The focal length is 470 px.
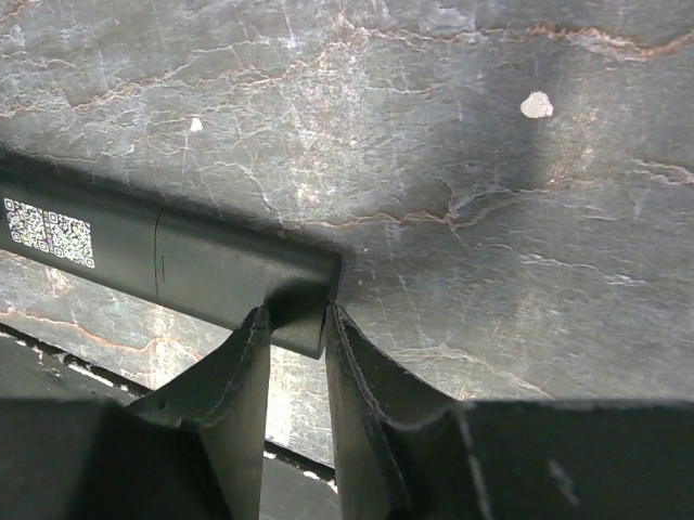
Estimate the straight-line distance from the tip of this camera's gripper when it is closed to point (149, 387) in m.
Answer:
0.102

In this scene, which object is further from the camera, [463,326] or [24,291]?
[24,291]

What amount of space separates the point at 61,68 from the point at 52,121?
0.020m

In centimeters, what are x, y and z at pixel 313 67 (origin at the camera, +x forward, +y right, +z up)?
(12.9, -0.9, 5.3)

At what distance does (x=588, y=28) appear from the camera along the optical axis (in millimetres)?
110

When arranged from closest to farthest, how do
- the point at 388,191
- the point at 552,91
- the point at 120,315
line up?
the point at 552,91 → the point at 388,191 → the point at 120,315

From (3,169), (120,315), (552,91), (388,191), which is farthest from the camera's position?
(120,315)

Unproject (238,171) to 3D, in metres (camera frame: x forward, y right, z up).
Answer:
(0.149, -0.035, 0.029)

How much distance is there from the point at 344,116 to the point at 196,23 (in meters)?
0.052

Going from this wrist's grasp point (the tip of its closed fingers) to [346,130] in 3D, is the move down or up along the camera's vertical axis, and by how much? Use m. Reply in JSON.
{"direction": "up", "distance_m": 0.054}

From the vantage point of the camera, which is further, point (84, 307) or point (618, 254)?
point (84, 307)

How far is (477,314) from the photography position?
0.477 feet

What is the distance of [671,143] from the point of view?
0.115 metres

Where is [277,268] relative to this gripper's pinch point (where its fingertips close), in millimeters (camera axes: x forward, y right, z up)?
(-4, -6, 15)

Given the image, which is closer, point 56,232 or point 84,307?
point 56,232

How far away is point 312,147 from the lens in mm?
139

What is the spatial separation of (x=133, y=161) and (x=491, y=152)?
117mm

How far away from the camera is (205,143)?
148 mm

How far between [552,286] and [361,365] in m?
0.069

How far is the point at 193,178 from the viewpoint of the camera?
154mm

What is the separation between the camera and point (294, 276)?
14.5 centimetres

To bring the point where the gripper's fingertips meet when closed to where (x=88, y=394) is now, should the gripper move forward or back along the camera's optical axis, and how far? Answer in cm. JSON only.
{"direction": "forward", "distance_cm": 7.2}

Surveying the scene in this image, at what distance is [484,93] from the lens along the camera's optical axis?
0.121 metres

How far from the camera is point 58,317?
0.673 ft

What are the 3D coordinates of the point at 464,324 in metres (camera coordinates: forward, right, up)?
(0.148, 0.036, -0.020)

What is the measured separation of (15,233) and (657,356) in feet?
0.714

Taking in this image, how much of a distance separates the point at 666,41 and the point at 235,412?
0.117m
